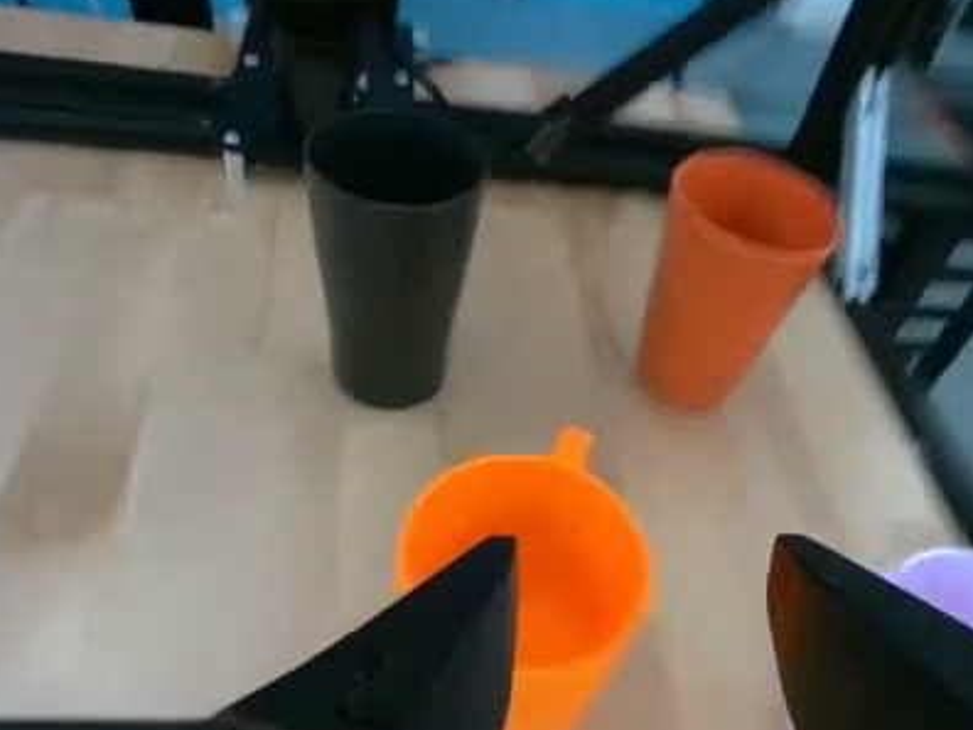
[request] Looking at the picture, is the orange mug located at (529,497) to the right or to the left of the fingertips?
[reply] left
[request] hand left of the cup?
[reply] no
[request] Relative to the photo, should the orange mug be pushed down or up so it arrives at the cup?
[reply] up
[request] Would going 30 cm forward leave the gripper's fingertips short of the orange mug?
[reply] no
